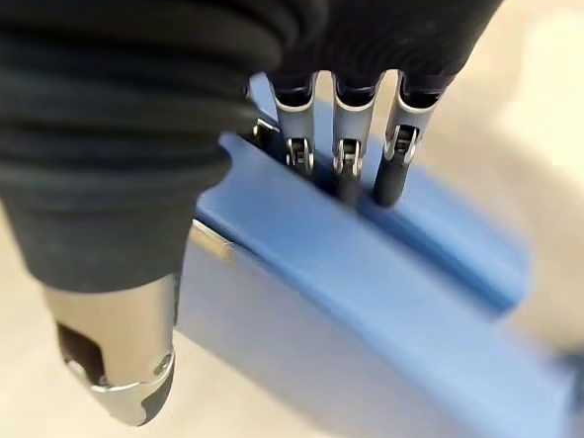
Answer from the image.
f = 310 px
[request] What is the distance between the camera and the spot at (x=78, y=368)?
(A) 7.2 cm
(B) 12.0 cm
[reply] A
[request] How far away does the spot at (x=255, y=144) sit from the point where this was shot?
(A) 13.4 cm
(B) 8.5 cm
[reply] A
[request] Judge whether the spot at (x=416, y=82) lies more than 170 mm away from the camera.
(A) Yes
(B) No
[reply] B
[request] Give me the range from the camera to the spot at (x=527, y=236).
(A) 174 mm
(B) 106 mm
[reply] A
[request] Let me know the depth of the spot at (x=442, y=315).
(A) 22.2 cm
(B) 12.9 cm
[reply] B
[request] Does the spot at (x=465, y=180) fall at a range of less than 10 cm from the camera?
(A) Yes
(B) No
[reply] B
